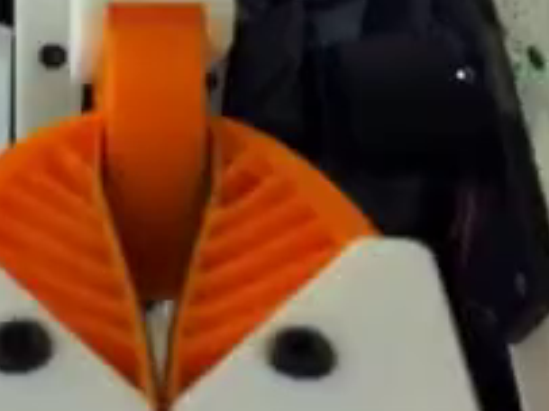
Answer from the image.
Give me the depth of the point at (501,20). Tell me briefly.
Close to 43.7 cm.
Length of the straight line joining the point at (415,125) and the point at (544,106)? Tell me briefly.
Around 5.1 cm, point to point.
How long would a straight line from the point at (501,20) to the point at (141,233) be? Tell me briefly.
About 31.7 cm apart.
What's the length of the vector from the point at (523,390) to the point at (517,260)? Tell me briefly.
That's roughly 6.3 cm.
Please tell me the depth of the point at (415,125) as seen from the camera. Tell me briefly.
The point at (415,125) sits about 42.0 cm away.
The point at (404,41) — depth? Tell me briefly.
43.9 cm, roughly.
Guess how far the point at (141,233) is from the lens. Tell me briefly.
15.4 cm.
